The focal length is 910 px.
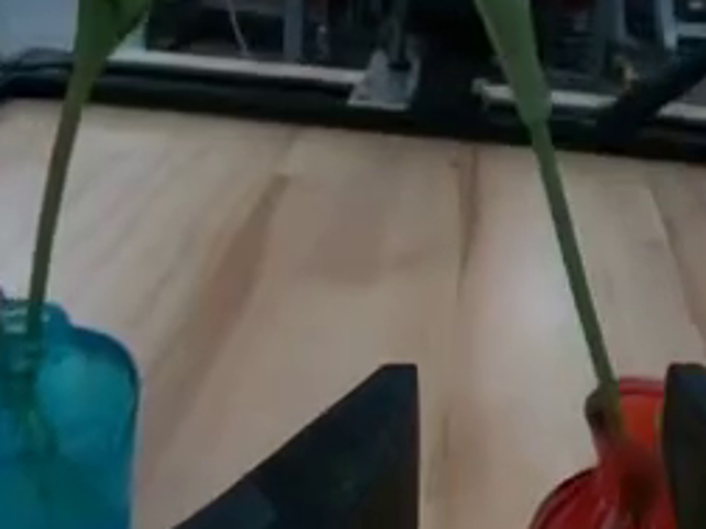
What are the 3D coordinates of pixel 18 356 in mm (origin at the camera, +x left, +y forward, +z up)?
(97, 281, -27)

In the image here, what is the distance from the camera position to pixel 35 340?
283 mm

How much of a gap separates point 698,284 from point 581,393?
0.151 meters

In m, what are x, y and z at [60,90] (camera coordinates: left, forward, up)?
(0.241, 0.790, 0.145)

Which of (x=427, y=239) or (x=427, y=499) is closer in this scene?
(x=427, y=499)

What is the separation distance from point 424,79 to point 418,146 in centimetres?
6.9

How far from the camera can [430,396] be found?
420 mm

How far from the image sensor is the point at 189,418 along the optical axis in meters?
0.404

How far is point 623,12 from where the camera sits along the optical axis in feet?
9.033

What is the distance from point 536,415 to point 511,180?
0.960ft

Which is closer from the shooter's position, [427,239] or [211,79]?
[427,239]

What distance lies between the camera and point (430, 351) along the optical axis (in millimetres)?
453

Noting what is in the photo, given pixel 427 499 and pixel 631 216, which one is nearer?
pixel 427 499

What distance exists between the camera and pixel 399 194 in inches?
24.86

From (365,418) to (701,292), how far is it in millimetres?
470

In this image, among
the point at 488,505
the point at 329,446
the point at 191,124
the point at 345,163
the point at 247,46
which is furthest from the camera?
the point at 247,46

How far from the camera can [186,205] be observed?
1.992 feet

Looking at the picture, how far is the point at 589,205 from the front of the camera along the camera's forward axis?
62.7 cm

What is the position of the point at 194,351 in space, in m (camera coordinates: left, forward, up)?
(0.075, 0.451, -0.042)

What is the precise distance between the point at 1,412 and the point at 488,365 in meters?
0.238

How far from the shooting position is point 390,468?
0.268 ft

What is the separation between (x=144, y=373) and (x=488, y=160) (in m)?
0.360

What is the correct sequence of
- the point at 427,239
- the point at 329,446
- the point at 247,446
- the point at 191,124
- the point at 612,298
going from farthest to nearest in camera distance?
the point at 191,124, the point at 427,239, the point at 612,298, the point at 247,446, the point at 329,446
